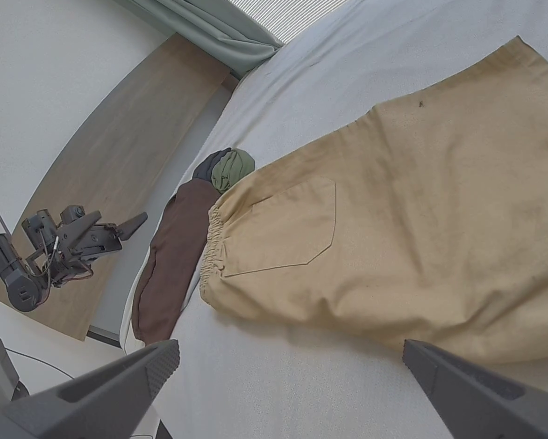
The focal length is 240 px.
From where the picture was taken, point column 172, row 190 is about 1012 mm away.
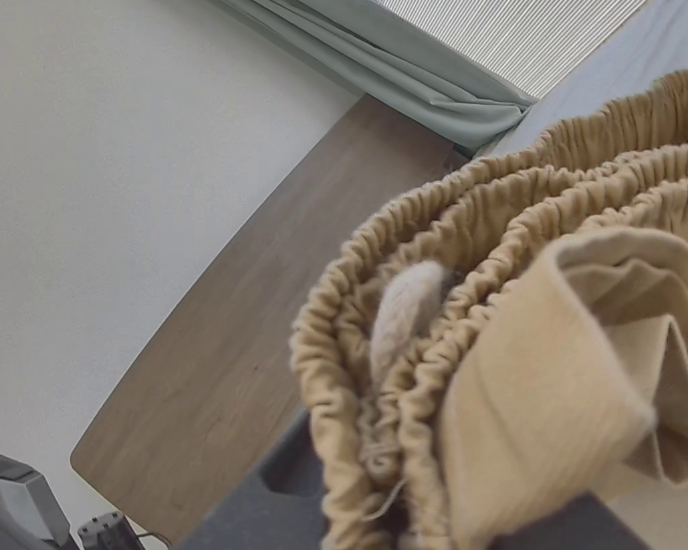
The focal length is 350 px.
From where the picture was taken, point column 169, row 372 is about 855 mm away.
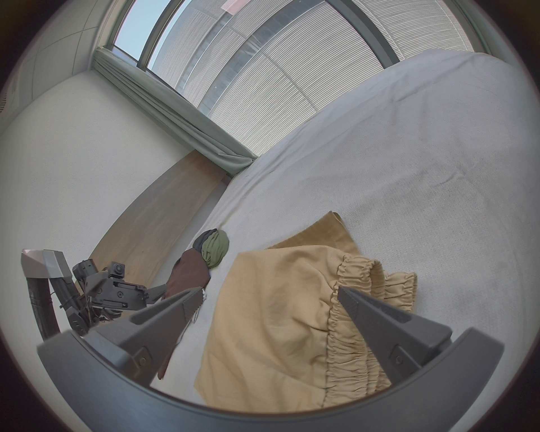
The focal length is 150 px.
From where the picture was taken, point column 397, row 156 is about 162 mm away.
